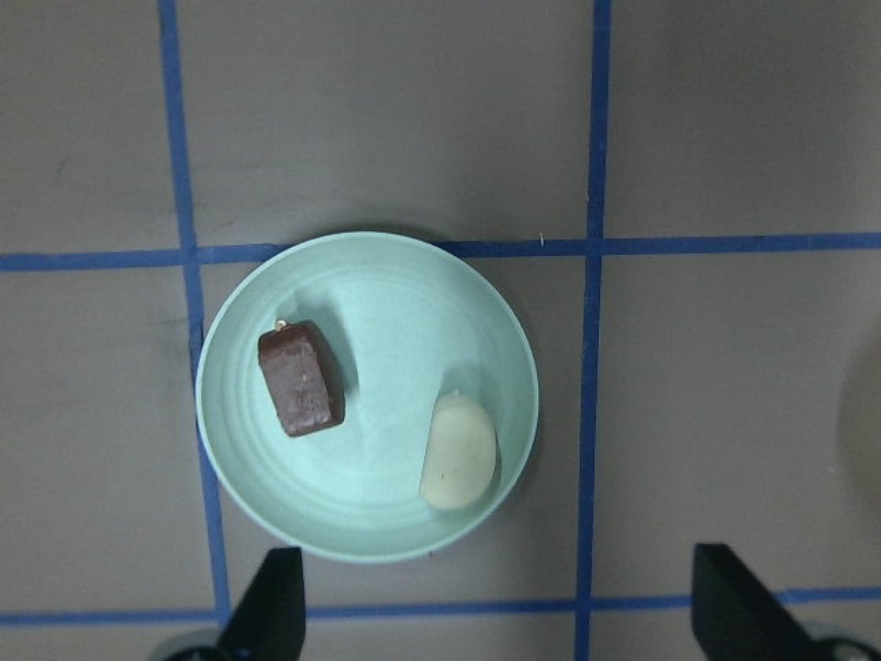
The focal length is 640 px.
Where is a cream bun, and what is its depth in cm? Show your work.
Position in the image: (457, 452)
Edge pixels: (450, 511), (472, 399)
Span in the image = √((472 - 450)² + (511 - 399)²) = 114 px
True span ≈ 6.6 cm
Depth = focal length · true span / span in the image = 640 · 6.6 / 114 = 37.1 cm
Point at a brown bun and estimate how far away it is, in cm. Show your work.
Position in the image: (300, 379)
Edge pixels: (283, 322), (321, 429)
Span in the image = √((321 - 283)² + (429 - 322)²) = 114 px
True span ≈ 6.4 cm
Depth = focal length · true span / span in the image = 640 · 6.4 / 114 = 35.9 cm
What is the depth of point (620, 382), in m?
0.399
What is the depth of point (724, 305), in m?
0.390
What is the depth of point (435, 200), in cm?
37.4
